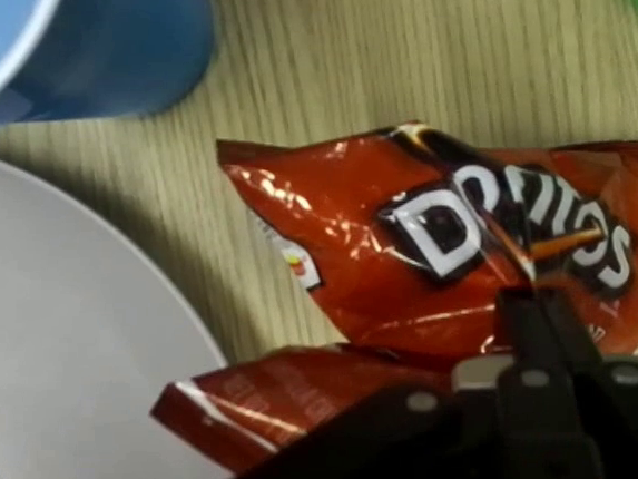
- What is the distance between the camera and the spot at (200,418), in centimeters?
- 16.6 cm.
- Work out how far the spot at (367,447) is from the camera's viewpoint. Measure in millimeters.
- 109 mm.
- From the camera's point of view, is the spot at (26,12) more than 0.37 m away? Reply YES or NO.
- NO.
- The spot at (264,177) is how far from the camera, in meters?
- 0.177 m.
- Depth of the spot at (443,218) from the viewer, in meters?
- 0.168 m.
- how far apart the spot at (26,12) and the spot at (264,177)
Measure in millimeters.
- 125 mm.
